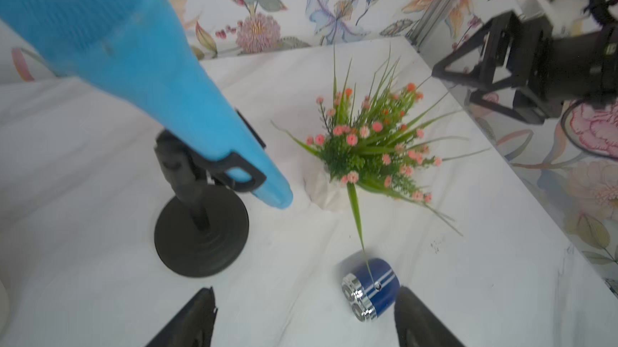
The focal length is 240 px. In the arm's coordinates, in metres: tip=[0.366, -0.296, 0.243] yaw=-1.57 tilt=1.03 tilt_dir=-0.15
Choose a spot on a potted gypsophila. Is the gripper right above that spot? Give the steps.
Potted gypsophila: pixel (371, 149)
Where the gripper would land: (260, 314)
Error right in the picture ≈ 0.084 m
Error up in the picture ≈ 0.129 m
Picture right, in the arm's axes = (cos(yaw), sin(yaw)) = (cos(-1.57), sin(-1.57)) = (0.001, -1.000)
Picture up, in the arm's axes = (-sin(yaw), cos(yaw)) = (1.000, 0.001)
Move = error right * picture right + error up * picture up = 0.084 * (0.001, -1.000) + 0.129 * (1.000, 0.001) = (0.129, -0.084) m
New position = tip + move = (0.366, -0.296) + (0.129, -0.084) = (0.495, -0.380) m
Length of the move = sqrt(0.129^2 + (-0.084)^2) = 0.154 m
Lined up (within 0.02 m)? 0.154 >= 0.02, so no
